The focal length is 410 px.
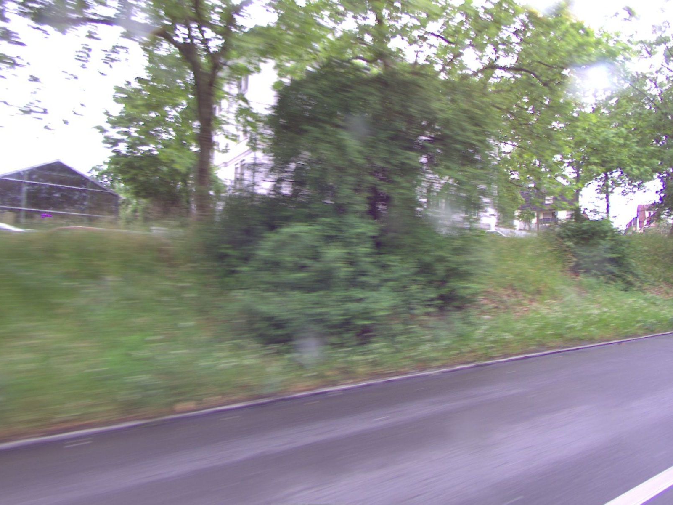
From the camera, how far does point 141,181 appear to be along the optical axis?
70.0 feet

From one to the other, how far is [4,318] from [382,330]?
214 inches

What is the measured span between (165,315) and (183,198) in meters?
18.8

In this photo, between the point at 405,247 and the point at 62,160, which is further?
the point at 62,160

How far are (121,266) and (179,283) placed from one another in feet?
3.48

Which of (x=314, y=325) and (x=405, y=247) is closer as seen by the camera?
(x=314, y=325)

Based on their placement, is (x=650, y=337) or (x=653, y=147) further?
(x=653, y=147)

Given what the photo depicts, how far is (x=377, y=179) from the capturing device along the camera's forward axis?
914 centimetres

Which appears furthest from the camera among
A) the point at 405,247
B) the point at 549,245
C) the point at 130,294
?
the point at 549,245

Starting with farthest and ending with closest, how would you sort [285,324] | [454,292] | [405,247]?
[454,292], [405,247], [285,324]

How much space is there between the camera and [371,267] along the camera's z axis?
7464 millimetres

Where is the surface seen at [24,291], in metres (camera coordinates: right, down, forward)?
(-4.62, 0.55, 5.92)

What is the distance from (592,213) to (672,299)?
359 cm

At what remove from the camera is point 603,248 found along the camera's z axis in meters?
15.2

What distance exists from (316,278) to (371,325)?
1.26 meters

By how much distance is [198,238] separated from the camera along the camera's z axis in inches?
341

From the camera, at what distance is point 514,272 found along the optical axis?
13.1 meters

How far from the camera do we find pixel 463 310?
8694 mm

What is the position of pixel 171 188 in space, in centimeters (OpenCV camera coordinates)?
(-884, -332, 2187)

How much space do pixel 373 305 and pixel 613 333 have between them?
6.88 metres

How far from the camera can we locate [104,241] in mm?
7931

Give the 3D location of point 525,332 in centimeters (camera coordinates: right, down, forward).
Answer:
(373, 152, 836)

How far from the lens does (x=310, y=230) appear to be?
6835mm
